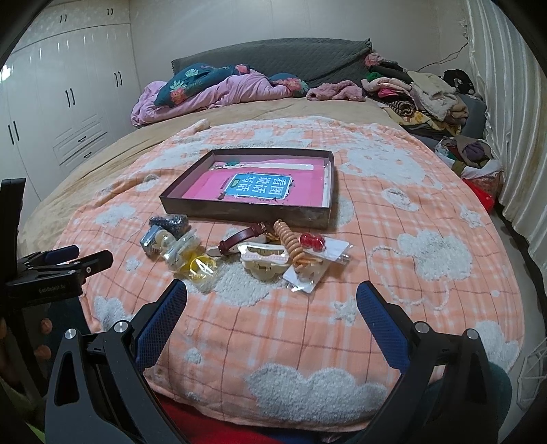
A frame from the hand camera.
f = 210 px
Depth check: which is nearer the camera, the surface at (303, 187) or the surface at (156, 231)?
the surface at (156, 231)

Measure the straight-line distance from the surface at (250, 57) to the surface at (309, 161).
1.972 m

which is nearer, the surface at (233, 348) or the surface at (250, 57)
the surface at (233, 348)

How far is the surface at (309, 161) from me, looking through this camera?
0.469 m

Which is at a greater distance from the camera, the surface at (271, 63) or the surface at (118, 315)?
the surface at (271, 63)

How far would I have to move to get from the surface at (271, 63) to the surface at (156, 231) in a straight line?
2.112 m

